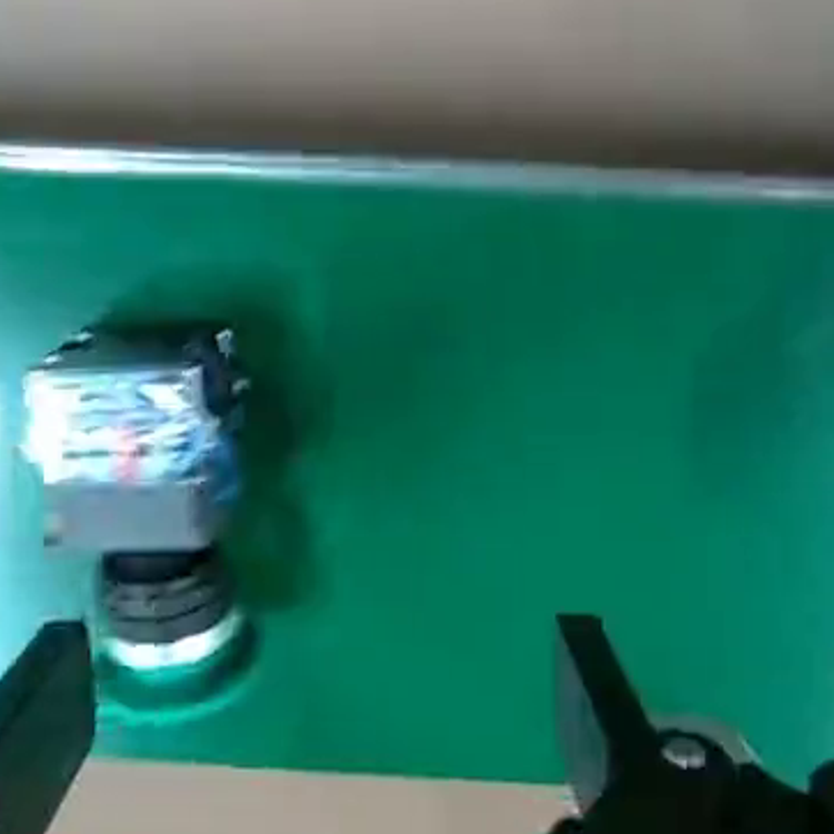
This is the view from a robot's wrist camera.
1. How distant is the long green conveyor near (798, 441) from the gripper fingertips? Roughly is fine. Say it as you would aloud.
Eleven centimetres.
